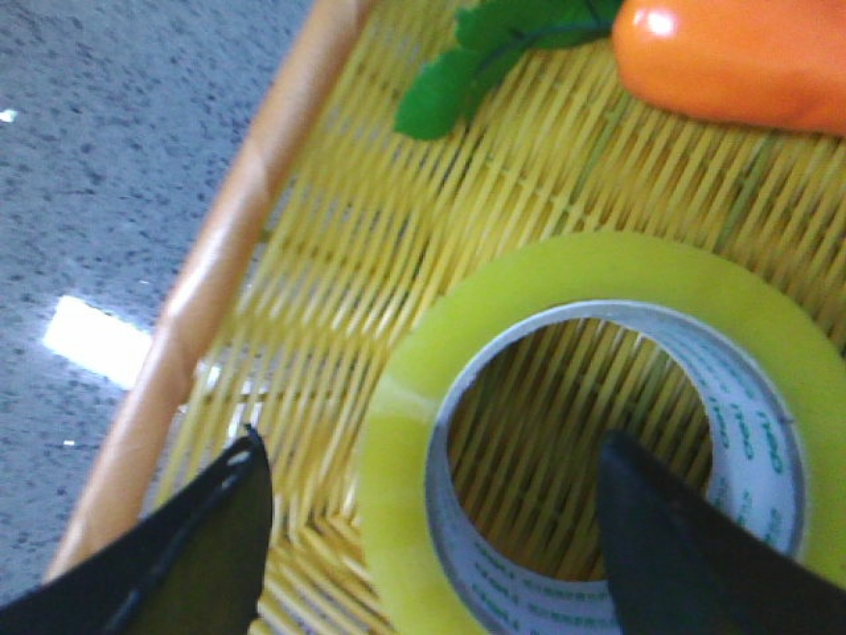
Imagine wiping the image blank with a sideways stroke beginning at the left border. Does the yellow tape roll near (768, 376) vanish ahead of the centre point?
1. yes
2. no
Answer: 2
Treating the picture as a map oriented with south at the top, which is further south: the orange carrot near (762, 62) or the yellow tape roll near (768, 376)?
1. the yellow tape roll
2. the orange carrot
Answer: 2
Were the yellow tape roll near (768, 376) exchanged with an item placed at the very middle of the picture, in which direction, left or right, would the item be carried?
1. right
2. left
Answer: 1
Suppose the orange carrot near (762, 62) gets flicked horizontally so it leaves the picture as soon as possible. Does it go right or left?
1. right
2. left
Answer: 1
